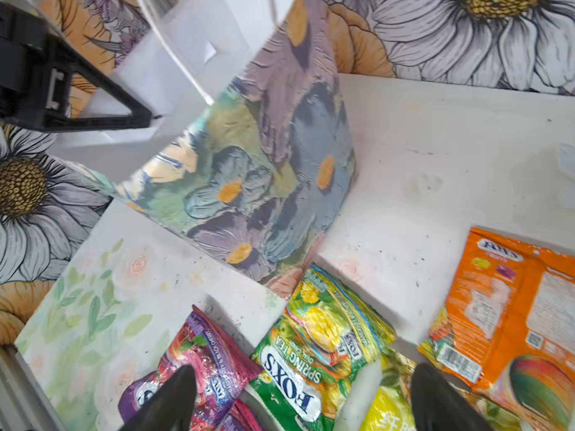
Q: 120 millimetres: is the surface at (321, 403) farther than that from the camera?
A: yep
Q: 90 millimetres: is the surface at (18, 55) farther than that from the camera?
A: yep
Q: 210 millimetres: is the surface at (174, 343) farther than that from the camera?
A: yep
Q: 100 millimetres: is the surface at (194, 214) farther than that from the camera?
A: yep
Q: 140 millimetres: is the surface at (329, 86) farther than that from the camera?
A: yep
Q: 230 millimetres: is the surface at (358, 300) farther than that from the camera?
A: yep
